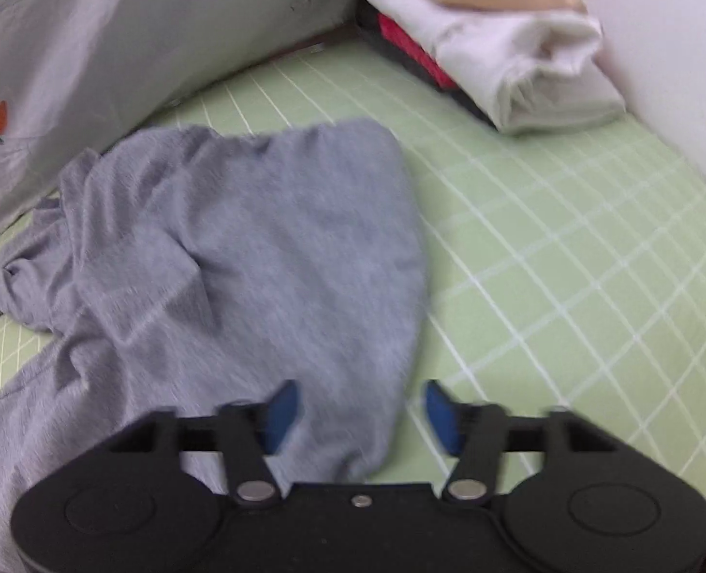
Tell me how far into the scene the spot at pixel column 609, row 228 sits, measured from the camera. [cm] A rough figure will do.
23 centimeters.
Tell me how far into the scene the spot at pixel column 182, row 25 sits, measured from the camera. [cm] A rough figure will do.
30 centimeters.
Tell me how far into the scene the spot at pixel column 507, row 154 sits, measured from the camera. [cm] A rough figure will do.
28 centimeters.
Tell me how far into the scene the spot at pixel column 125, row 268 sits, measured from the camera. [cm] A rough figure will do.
24 centimeters.
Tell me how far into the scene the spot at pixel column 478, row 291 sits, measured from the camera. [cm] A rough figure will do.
21 centimeters.
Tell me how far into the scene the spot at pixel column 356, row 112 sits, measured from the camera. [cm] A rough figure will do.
34 centimeters.
